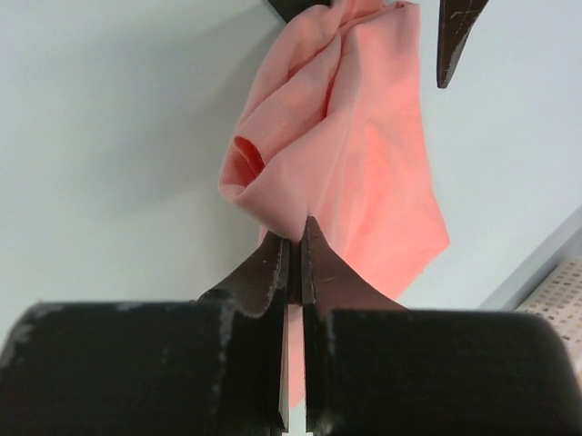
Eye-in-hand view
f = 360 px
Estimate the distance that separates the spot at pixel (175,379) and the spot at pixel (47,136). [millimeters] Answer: 198 millimeters
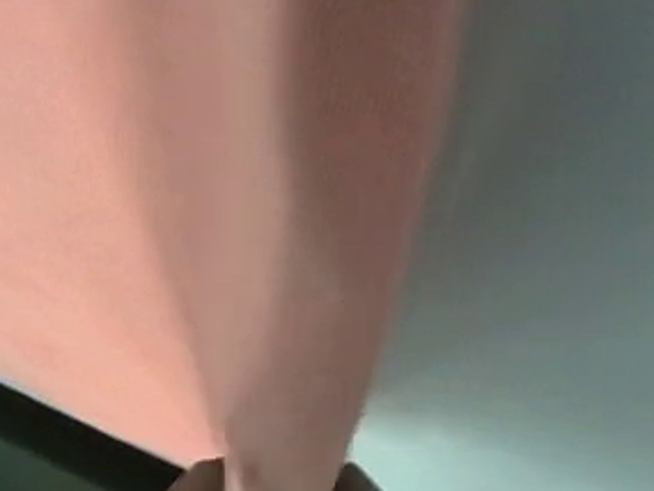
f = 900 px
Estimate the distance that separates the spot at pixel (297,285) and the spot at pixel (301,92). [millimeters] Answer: 36 millimeters
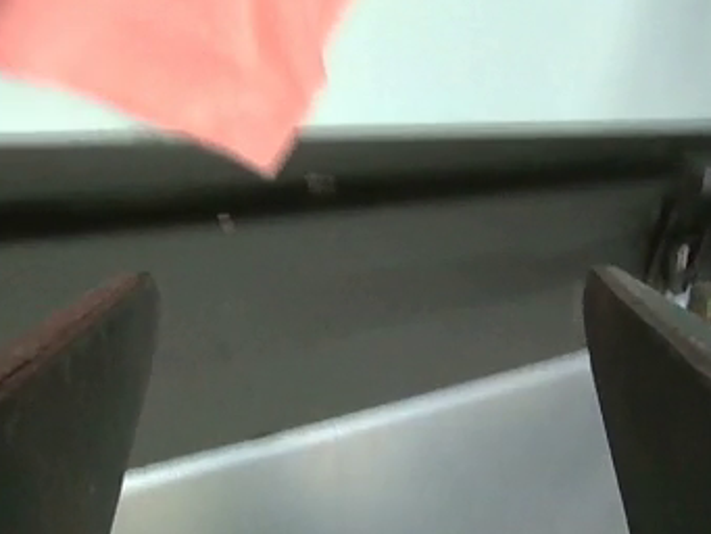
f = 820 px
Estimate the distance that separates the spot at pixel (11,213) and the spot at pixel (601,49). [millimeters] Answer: 265 millimeters
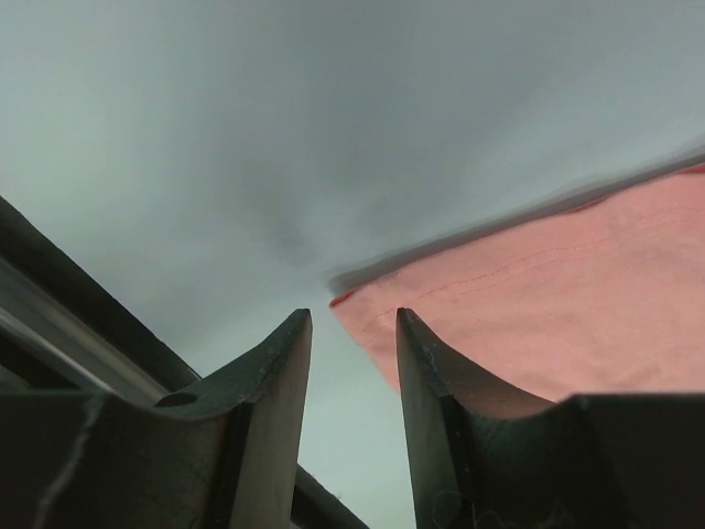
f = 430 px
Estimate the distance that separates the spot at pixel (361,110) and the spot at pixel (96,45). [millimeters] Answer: 76 millimeters
